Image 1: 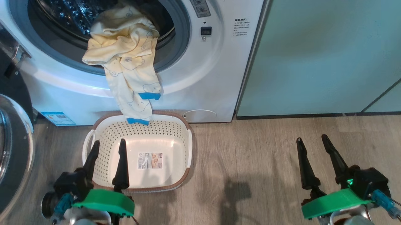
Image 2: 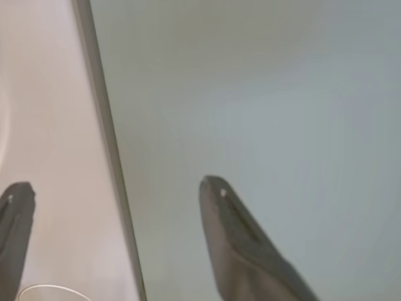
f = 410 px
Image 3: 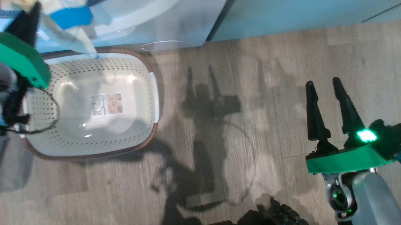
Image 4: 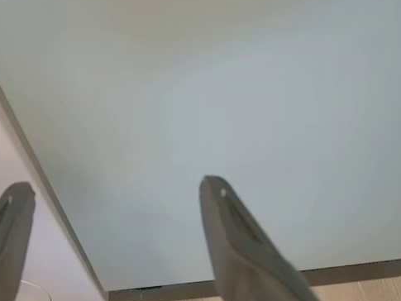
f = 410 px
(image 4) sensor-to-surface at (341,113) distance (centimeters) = 30
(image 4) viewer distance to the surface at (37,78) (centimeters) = 24
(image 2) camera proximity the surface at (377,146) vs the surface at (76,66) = surface at (76,66)
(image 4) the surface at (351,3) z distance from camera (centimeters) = 24
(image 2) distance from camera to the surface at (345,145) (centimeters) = 36
